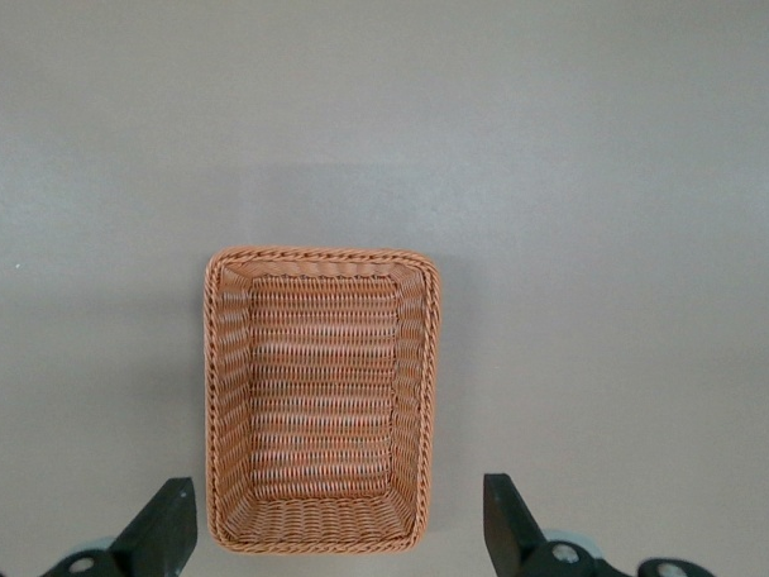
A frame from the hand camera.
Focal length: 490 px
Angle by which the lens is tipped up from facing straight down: 7 degrees
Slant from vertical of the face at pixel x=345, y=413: 89 degrees
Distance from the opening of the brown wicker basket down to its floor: 2.2 inches
